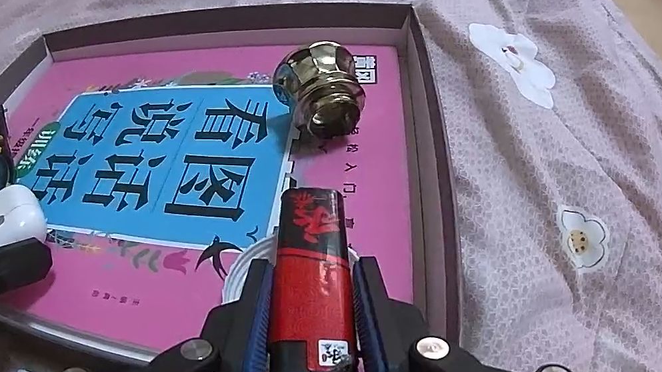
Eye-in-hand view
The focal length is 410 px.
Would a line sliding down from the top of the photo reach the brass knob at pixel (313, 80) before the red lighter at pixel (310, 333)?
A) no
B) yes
B) yes
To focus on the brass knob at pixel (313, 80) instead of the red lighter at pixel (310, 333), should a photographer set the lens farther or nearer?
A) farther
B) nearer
A) farther
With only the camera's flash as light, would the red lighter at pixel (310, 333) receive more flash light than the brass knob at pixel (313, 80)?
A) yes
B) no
A) yes
